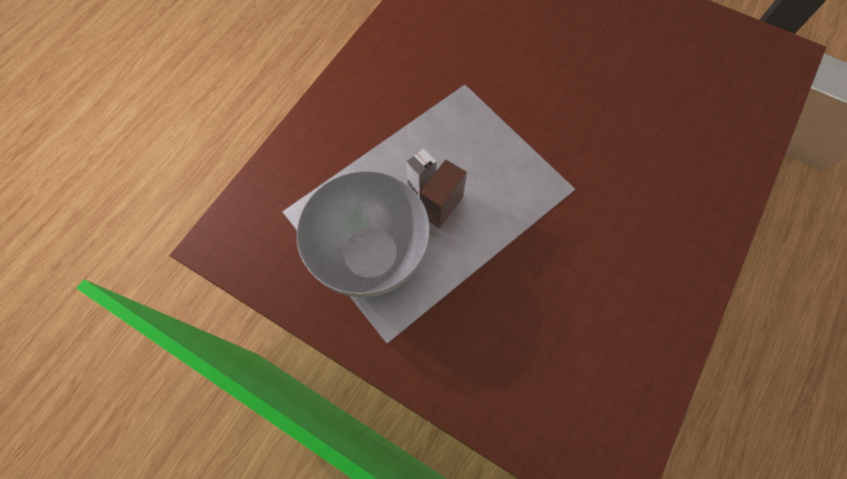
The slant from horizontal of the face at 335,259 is 43°.
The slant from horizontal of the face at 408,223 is 53°.
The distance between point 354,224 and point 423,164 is 8.0 inches.
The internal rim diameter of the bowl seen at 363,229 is 9.7 inches.
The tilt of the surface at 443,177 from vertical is 90°.
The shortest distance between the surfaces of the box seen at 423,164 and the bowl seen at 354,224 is 1.4 inches.
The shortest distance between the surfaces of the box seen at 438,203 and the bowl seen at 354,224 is 0.4 inches.
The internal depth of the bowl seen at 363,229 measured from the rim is 5.1 inches.
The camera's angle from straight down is 21°.
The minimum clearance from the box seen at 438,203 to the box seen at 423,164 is 0.4 inches.
